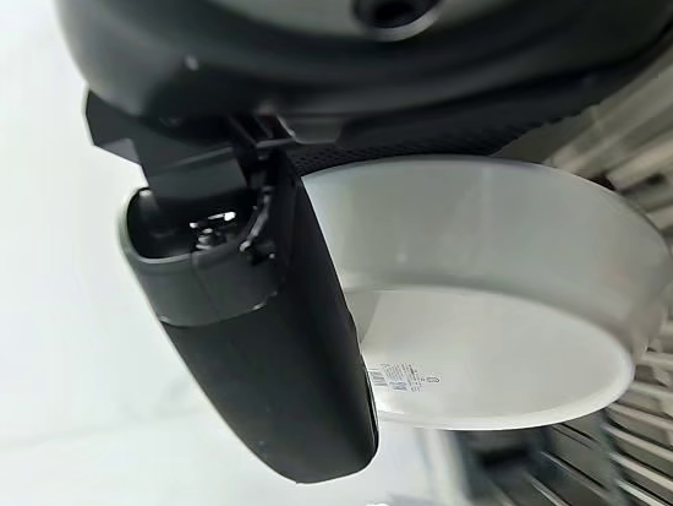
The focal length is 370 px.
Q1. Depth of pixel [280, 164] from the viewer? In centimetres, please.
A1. Roughly 6.4 centimetres

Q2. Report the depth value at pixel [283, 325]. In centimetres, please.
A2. Roughly 6.1 centimetres

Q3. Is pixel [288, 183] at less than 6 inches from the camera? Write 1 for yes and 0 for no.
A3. 1

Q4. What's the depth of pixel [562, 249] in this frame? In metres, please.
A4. Roughly 0.106 metres

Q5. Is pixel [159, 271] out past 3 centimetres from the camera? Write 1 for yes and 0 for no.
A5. 1

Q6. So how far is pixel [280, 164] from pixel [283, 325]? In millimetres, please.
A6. Roughly 27 millimetres

